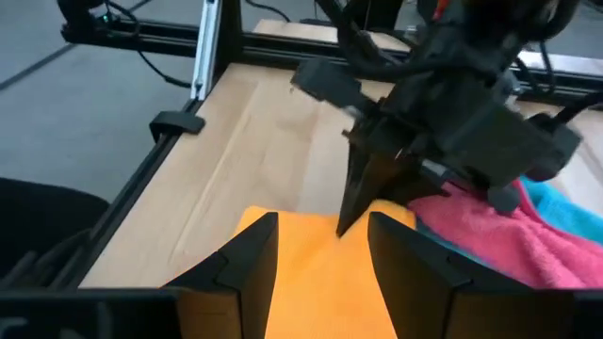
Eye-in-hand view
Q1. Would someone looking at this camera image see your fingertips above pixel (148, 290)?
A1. yes

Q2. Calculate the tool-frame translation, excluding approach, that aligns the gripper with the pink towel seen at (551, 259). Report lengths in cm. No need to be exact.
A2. right by 16cm / down by 7cm

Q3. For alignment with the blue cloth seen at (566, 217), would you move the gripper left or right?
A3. right

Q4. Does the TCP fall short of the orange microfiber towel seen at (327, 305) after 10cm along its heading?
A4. no

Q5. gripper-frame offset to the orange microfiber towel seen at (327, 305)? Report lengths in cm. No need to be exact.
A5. right by 1cm / down by 10cm / forward by 6cm

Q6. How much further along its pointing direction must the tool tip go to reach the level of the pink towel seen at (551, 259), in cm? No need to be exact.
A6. 8cm

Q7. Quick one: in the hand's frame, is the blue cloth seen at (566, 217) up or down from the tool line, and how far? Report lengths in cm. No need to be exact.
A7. down by 7cm

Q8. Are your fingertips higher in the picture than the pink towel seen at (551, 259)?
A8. yes

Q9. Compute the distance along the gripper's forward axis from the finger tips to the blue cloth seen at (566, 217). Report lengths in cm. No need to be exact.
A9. 14cm

